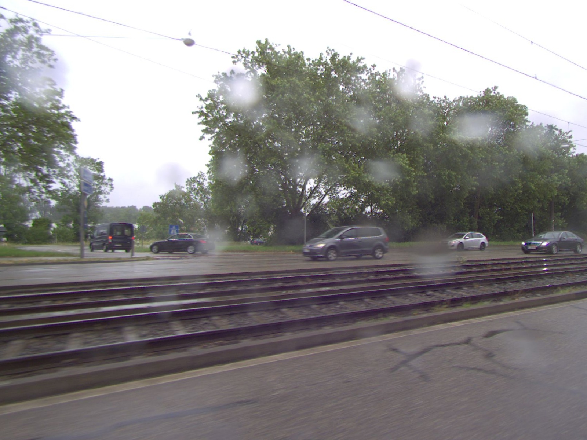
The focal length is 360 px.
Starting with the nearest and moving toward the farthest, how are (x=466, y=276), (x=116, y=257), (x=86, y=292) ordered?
(x=86, y=292) → (x=466, y=276) → (x=116, y=257)

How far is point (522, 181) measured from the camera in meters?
40.7

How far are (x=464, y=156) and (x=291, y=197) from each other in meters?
18.4

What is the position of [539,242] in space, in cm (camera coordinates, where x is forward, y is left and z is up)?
(2312, -1630, -142)

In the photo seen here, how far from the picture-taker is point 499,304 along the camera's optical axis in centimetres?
633

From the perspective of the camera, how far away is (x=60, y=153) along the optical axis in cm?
2062

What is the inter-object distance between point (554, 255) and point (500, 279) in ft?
38.5

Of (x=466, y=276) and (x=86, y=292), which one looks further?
(x=466, y=276)

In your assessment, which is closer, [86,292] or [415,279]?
[86,292]

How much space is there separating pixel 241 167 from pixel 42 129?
14.3 m

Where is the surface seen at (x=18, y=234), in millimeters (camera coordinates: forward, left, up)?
(52608, 38318, -1901)

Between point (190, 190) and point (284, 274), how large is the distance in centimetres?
7312

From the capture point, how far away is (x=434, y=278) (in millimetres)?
9876

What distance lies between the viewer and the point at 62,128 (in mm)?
18832

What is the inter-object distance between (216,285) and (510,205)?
4903 centimetres

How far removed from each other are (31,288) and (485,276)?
1152 centimetres

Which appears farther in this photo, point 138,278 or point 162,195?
point 162,195

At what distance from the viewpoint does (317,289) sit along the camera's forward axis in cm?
812

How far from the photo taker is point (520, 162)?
39332mm

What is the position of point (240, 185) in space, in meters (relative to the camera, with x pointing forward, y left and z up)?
(31.18, 4.48, 2.85)

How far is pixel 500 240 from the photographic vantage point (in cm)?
3984

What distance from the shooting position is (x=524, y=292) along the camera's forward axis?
27.1ft

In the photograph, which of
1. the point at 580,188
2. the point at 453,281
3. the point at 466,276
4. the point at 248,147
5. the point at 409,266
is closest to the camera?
the point at 453,281
